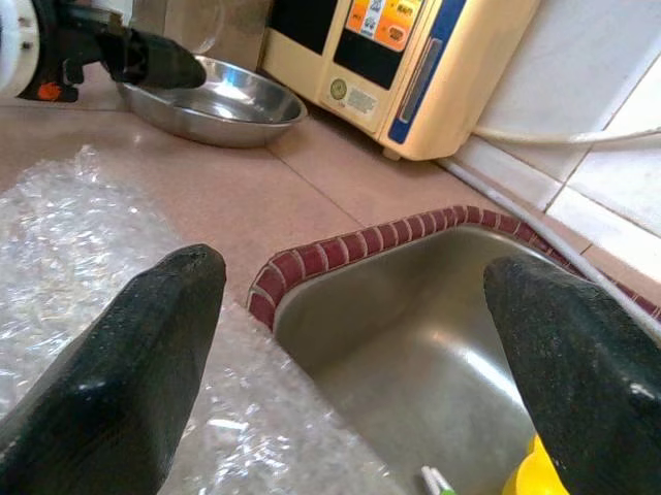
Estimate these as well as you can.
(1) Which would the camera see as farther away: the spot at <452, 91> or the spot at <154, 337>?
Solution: It would be the spot at <452, 91>.
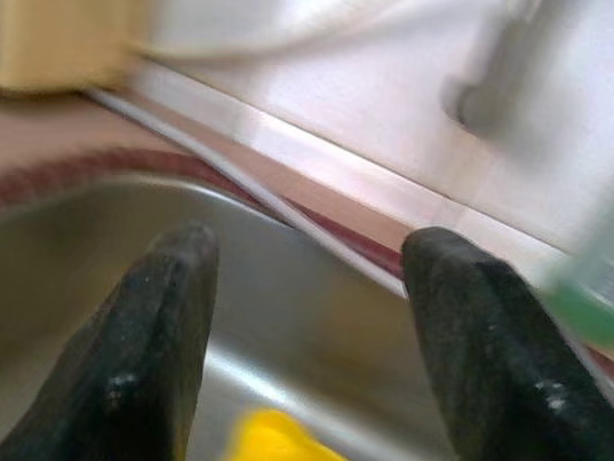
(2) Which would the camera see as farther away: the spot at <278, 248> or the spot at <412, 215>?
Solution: It would be the spot at <412, 215>.
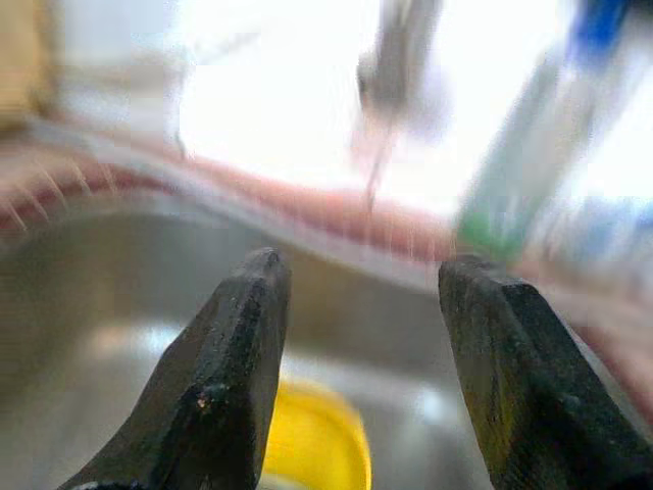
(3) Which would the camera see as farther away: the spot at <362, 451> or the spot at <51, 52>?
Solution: It would be the spot at <51, 52>.
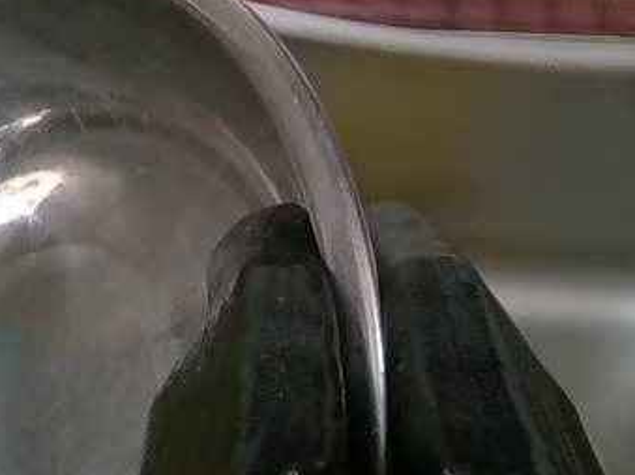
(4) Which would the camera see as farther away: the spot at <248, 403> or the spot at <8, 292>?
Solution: It would be the spot at <8, 292>.
